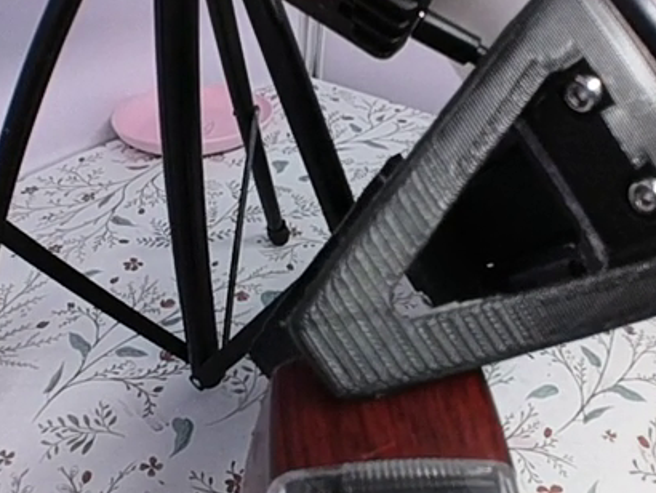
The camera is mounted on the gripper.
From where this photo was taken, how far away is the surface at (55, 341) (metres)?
0.350

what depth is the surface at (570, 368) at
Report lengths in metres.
0.358

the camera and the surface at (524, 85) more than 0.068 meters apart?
yes

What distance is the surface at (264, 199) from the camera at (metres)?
0.437

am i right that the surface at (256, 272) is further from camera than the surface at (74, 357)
yes

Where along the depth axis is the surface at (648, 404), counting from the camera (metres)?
0.329

